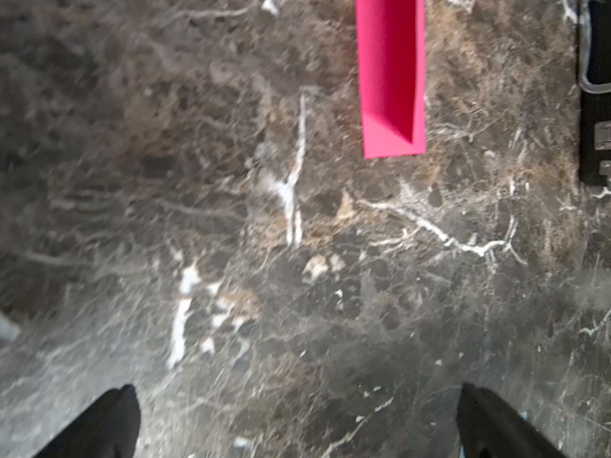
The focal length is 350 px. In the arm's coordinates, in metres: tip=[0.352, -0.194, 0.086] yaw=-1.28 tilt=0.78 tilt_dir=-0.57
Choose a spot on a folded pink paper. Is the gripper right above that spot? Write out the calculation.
Folded pink paper: pixel (391, 45)
Going straight down, the gripper lands at: (205, 333)
Offset right in the image ≈ 0.113 m
Offset up in the image ≈ 0.140 m
Image right, in the arm's axes = (cos(yaw), sin(yaw)) = (cos(-1.28), sin(-1.28)) = (0.287, -0.958)
Image up, in the arm's axes = (-sin(yaw), cos(yaw)) = (0.958, 0.287)
Move = offset right × image right + offset up × image up = 0.113 × (0.287, -0.958) + 0.140 × (0.958, 0.287) = (0.167, -0.068) m
Goal = tip + move = (0.352, -0.194) + (0.167, -0.068) = (0.519, -0.262) m
Distance to move = √(0.167² + (-0.068)²) = 0.180 m
Lined up (within 0.02 m)? 0.180 ≥ 0.02, so no
